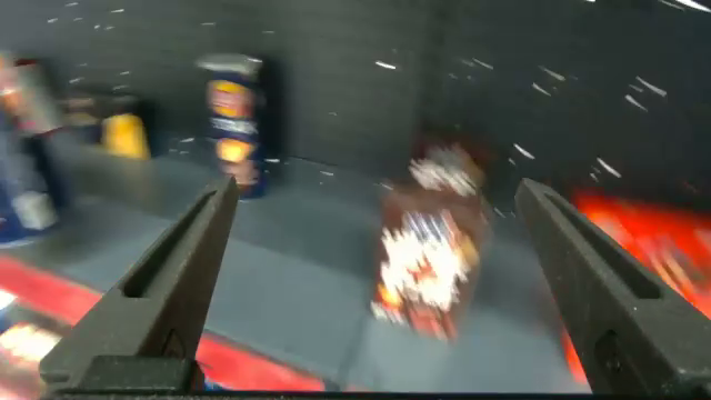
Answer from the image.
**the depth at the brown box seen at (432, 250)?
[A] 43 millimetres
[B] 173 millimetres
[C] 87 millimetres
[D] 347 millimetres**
D

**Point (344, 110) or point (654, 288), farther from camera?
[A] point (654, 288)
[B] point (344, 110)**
B

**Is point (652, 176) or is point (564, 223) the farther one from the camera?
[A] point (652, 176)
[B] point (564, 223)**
A

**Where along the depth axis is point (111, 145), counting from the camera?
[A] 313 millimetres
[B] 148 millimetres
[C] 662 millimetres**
C

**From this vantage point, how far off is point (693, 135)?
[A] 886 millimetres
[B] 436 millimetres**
B

